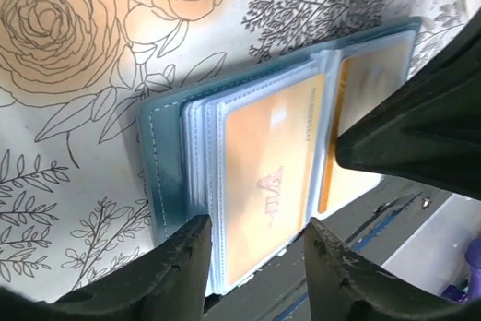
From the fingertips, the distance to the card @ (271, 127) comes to 4 centimetres.
